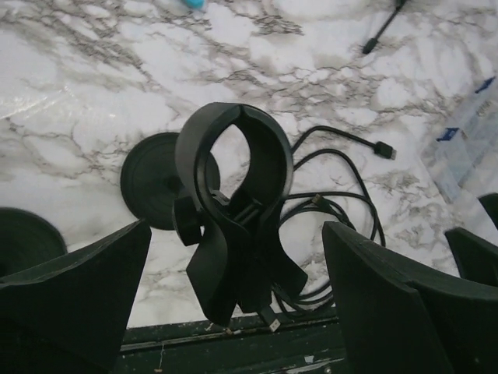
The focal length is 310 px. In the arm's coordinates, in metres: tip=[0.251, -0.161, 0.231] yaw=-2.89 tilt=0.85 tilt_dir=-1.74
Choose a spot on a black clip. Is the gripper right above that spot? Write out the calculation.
Black clip: pixel (239, 260)
Where the gripper would land: (238, 229)
Offset right in the picture ≈ -0.007 m
Offset up in the picture ≈ -0.010 m
Picture right, in the arm's axes = (cos(yaw), sin(yaw)) = (cos(-2.89), sin(-2.89)) = (-0.969, -0.249)
Picture up, in the arm's axes = (-sin(yaw), cos(yaw)) = (0.249, -0.969)
Move = offset right · picture right + offset up · picture up = -0.007 · (-0.969, -0.249) + (-0.010) · (0.249, -0.969) = (0.004, 0.011) m
Goal = tip + move = (0.251, -0.161) + (0.004, 0.011) = (0.255, -0.150) m
Distance to move = √(0.004² + 0.011²) = 0.012 m
Lined up (within 0.02 m)? 0.012 < 0.02, so yes
